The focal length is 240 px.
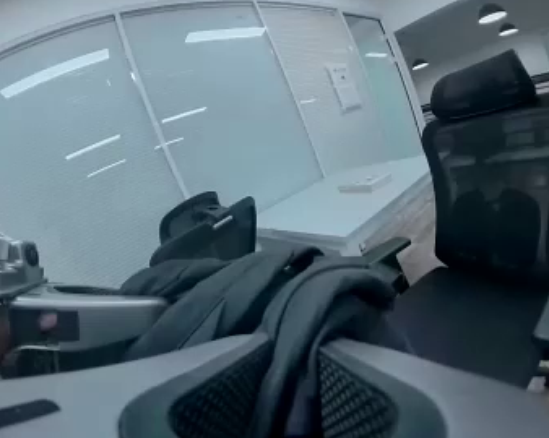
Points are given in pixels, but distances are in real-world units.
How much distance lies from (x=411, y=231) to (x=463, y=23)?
11.756 feet

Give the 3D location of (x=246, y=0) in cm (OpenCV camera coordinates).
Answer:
(-25.0, -176.3, 159.2)

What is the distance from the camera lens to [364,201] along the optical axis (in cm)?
99.4

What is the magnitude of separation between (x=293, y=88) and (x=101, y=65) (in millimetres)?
1369

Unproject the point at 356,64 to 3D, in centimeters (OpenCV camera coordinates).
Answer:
(84.9, -164.4, 225.2)

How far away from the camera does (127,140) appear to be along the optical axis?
1.26 m

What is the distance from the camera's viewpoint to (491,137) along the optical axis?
560mm

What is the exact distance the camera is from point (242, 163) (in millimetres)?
1623

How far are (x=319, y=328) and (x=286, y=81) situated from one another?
2.06m

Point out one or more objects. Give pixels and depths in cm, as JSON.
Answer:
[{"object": "chair", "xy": [502, 231], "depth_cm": 58.4}]

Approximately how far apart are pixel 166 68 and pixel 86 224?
104.8 cm

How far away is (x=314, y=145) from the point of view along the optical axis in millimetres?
1937

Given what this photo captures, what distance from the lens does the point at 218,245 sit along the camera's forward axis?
0.88 metres

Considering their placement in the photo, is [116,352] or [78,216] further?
[78,216]

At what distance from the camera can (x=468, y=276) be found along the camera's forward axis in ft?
2.33

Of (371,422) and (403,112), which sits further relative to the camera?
(403,112)

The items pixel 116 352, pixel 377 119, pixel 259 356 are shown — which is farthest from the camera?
pixel 377 119

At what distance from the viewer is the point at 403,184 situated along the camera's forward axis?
995 mm
